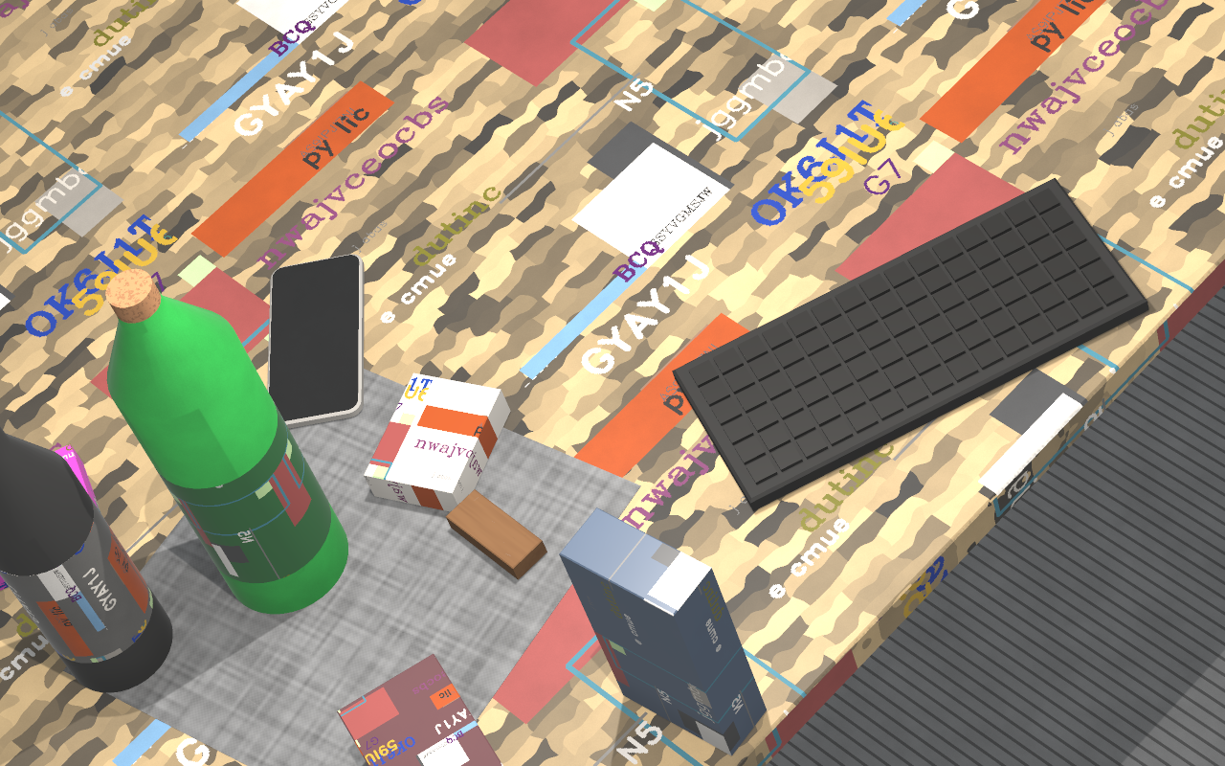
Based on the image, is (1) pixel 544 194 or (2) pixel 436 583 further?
(1) pixel 544 194

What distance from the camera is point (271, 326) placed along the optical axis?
226.7 cm

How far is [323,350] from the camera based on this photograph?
2.241 m

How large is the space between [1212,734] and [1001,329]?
731mm

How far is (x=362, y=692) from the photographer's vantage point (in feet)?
6.791

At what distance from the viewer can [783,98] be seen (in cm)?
229.2

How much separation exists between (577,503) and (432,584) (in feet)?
0.372

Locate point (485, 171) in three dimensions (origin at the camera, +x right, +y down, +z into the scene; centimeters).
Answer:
(-9.5, -15.7, 231.8)

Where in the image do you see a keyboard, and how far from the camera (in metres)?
(907, 343), 2.113 metres

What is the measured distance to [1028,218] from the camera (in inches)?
84.69

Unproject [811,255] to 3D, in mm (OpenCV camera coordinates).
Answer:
(140, -90, 2199)

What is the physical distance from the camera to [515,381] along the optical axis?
7.201ft

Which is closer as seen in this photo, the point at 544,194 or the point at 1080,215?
the point at 1080,215

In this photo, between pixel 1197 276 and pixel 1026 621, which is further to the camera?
pixel 1026 621

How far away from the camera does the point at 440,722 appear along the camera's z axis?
1.963 metres

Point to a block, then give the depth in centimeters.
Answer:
(496, 534), 210.1 centimeters

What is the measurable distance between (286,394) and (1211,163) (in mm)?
672

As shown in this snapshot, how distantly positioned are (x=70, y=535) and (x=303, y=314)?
335mm

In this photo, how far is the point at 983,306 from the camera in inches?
83.29
